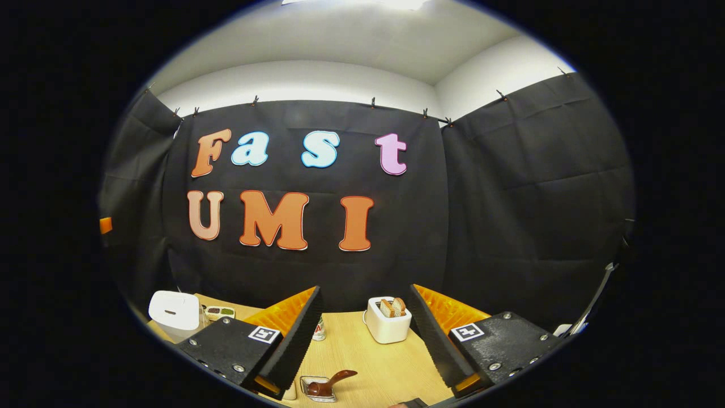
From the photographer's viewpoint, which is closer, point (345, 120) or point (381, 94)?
point (345, 120)

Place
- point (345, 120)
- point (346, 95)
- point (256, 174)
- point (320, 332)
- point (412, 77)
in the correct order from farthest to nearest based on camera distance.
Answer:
point (412, 77), point (346, 95), point (345, 120), point (256, 174), point (320, 332)

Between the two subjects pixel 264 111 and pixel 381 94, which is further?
pixel 381 94

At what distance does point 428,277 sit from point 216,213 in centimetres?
129.5

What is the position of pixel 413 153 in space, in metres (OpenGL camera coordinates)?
(0.306, 0.372, -1.034)

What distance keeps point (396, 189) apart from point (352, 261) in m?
0.49

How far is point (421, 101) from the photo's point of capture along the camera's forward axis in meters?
1.46

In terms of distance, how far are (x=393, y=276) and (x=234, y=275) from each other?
899 millimetres

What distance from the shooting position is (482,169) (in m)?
0.82

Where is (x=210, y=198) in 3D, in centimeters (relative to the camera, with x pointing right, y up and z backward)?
(-84.1, 5.8, -74.0)

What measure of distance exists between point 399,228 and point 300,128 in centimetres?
84.5

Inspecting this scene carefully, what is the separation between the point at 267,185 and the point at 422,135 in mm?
1003

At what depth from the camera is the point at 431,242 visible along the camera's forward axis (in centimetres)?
100.3

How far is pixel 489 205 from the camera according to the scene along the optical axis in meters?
0.77

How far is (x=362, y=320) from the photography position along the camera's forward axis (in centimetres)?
69.0

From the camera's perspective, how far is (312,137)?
90.5 centimetres

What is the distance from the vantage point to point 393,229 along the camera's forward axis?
37.79 inches

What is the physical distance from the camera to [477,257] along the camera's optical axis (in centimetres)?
78.2

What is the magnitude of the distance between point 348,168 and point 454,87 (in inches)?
62.65

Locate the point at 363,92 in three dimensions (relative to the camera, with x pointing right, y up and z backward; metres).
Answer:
(-0.001, 1.078, -1.231)

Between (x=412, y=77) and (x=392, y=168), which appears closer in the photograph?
(x=392, y=168)

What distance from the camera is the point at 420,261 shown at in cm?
97.6

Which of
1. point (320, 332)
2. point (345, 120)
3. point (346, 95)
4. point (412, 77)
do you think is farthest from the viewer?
point (412, 77)
